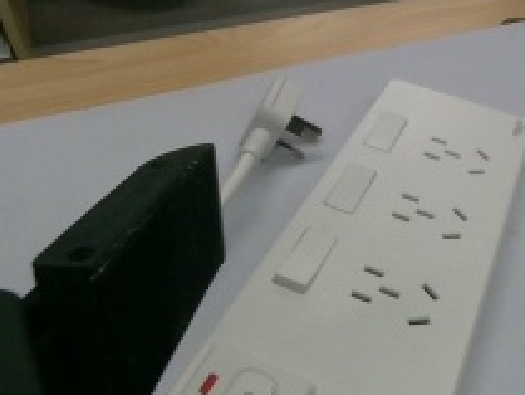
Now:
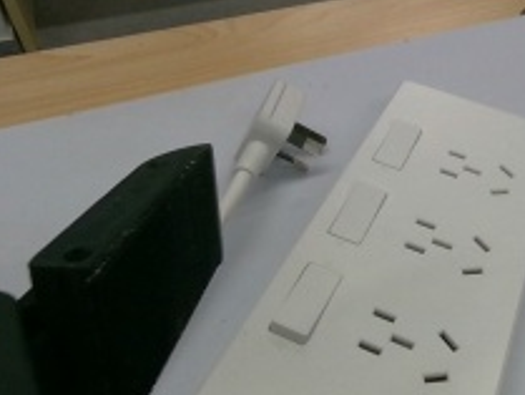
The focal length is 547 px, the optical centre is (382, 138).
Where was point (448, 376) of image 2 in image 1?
[429, 320]
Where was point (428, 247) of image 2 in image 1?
[412, 217]
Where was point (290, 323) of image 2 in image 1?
[291, 276]
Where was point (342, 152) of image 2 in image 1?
[336, 140]
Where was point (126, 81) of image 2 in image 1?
[136, 82]
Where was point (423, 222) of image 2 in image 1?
[408, 196]
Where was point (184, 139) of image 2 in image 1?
[190, 134]
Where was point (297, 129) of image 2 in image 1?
[295, 120]
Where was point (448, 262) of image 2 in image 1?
[430, 229]
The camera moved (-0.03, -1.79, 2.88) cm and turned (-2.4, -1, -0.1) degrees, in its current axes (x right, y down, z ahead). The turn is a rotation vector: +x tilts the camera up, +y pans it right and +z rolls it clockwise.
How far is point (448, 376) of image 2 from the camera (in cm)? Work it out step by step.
Same point in image 1: (429, 320)
Lens distortion: small
Without the rotation = (429, 320) rotated by (2.4, 1, 0.1) degrees = (438, 295)
Shift in y = 295 - 376 = -81 px
Pixels from centre = 295 - 138 = 157 px
Depth = (focal length * move down - pixels from centre * move ahead) / shift = (547 * (-1.79) - 157 * 2.88) / (-81) = (-979.13 - 452.16) / (-81) = -1431.29 / (-81) = 17.7 cm
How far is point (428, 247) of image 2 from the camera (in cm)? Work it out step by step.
Same point in image 1: (412, 217)
Lens distortion: small
Without the rotation = (412, 217) rotated by (2.4, 1, 0.1) degrees = (421, 194)
Shift in y = 194 - 247 = -53 px
Pixels from centre = 194 - 138 = 56 px
Depth = (focal length * move down - pixels from centre * move ahead) / shift = (547 * (-1.79) - 56 * 2.88) / (-53) = (-979.13 - 161.28) / (-53) = -1140.41 / (-53) = 21.5 cm
